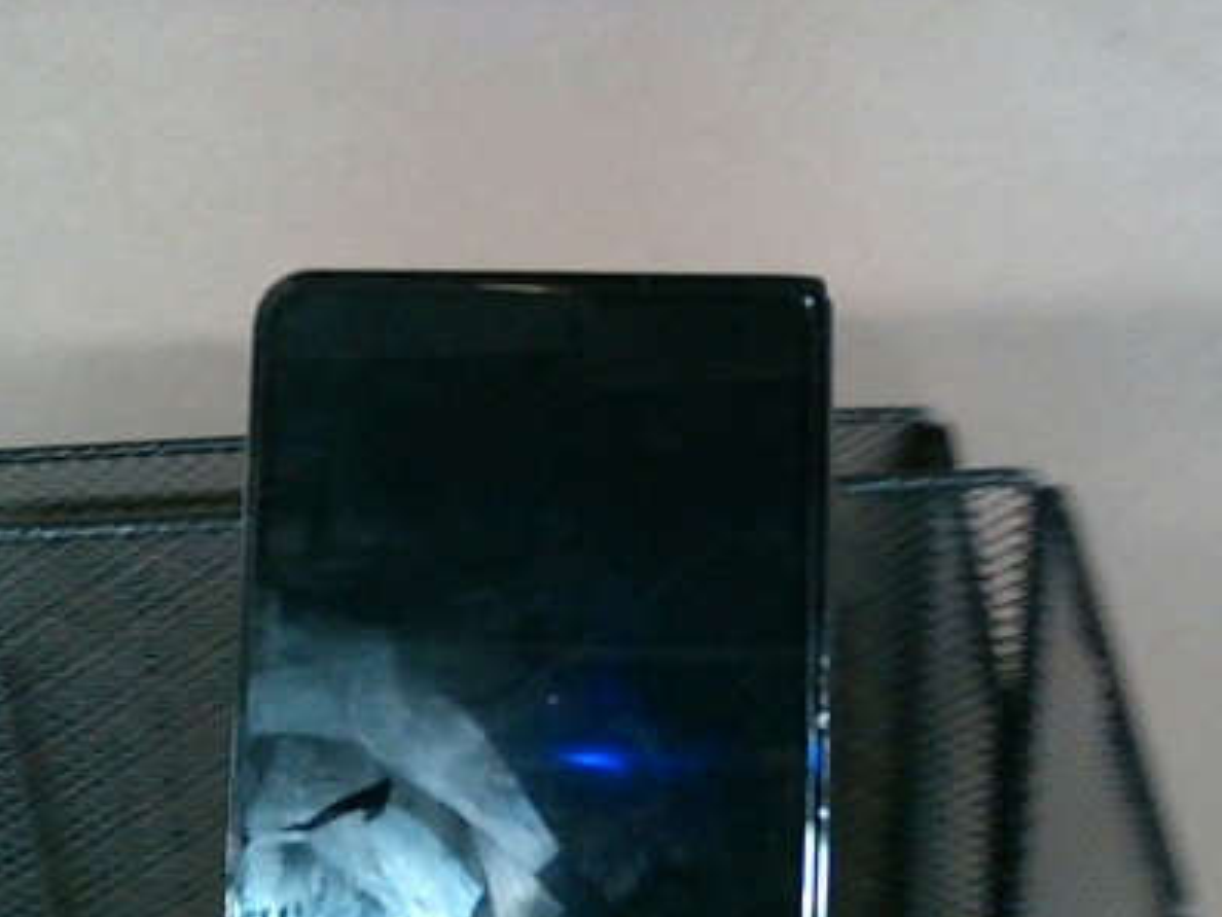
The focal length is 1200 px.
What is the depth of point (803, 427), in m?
0.143
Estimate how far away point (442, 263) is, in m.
0.244
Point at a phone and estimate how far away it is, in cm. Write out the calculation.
Position in the image: (529, 767)
Edge pixels: (245, 635), (822, 642)
Apparent size = sqrt((822 - 245)^2 + (642 - 635)^2) = 577 px
Physical size: about 6.9 cm
Depth = focal length * physical size / apparent size = 1200 * 6.9 / 577 = 14.4 cm
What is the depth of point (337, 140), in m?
0.236
